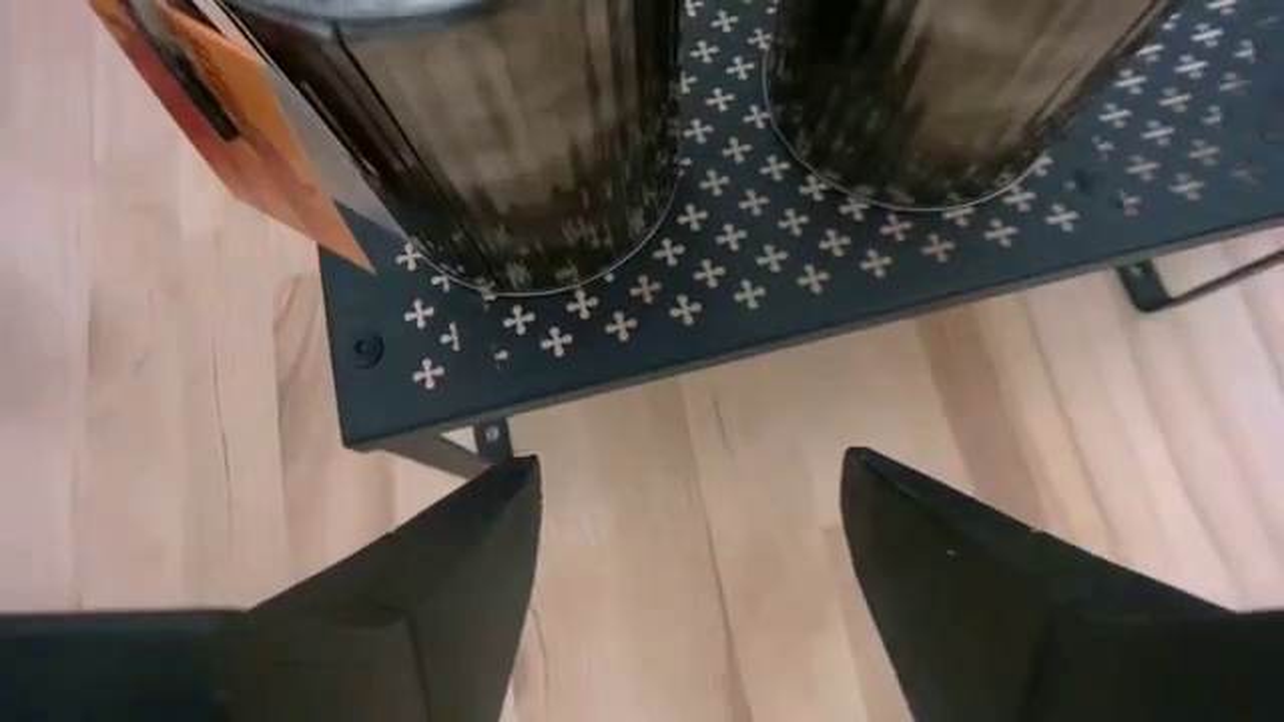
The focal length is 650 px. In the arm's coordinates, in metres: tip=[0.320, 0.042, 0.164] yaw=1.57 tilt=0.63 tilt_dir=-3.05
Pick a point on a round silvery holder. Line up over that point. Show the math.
Round silvery holder: pixel (496, 103)
Where the gripper would land: (688, 518)
Error right in the picture ≈ -0.029 m
Error up in the picture ≈ 0.052 m
Picture right, in the arm's axes = (cos(yaw), sin(yaw)) = (cos(1.57), sin(1.57)) = (0.001, 1.000)
Picture up, in the arm's axes = (-sin(yaw), cos(yaw)) = (-1.000, 0.001)
Move = error right × picture right + error up × picture up = -0.029 × (0.001, 1.000) + 0.052 × (-1.000, 0.001) = (-0.052, -0.029) m
New position = tip + move = (0.320, 0.042) + (-0.052, -0.029) = (0.268, 0.013) m
Length of the move = √((-0.052)² + (-0.029)²) = 0.060 m
Lined up before moving (within 0.02 m)? 0.060 ≥ 0.02, so no
